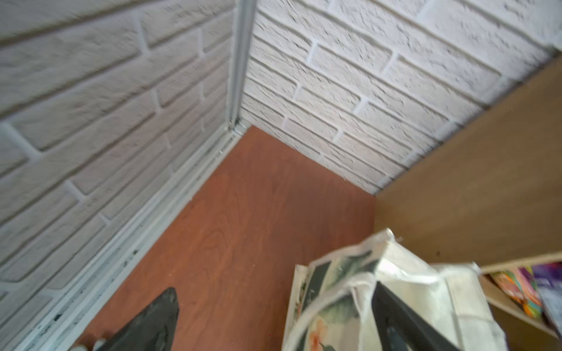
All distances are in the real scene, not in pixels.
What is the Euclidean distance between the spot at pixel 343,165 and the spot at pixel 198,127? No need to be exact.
approx. 416 mm

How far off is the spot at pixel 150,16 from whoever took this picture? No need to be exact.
approx. 244 mm

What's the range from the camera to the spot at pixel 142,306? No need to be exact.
approx. 321 mm

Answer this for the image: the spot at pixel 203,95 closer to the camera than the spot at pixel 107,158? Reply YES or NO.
NO

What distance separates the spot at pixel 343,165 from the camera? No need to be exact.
approx. 592 mm

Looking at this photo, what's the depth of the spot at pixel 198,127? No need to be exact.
approx. 486 mm

